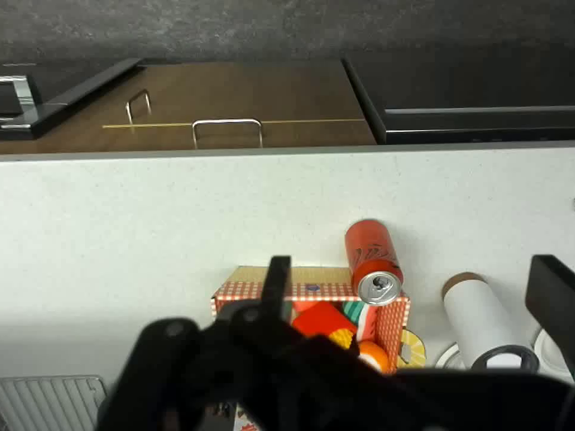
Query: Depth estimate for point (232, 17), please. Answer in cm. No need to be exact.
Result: Roughly 133 cm from the viewpoint.
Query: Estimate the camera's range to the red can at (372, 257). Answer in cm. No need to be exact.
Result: That's 54 cm.
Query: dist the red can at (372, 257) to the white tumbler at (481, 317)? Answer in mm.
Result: I get 191 mm.
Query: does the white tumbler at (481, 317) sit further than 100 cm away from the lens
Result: no
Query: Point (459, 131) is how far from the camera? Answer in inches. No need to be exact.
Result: It's 24 in away.
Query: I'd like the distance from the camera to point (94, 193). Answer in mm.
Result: 619 mm from the camera.
